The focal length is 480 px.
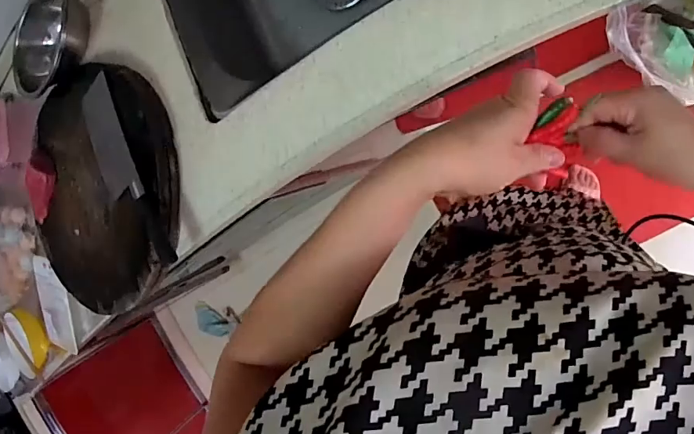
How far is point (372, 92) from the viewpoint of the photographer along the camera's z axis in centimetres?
50.5

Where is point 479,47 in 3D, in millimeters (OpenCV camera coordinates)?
(124, -176, 456)

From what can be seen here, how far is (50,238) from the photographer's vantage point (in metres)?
0.715

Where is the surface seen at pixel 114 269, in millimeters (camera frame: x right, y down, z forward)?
(-344, 61, 639)

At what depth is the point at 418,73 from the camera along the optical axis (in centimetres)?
48.4

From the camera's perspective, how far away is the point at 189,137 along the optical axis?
1.993 ft

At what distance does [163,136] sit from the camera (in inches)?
23.29

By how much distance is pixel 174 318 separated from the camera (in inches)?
63.50

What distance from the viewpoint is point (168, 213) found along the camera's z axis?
23.78 inches

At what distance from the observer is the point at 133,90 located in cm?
59.5

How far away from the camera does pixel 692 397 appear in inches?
5.61
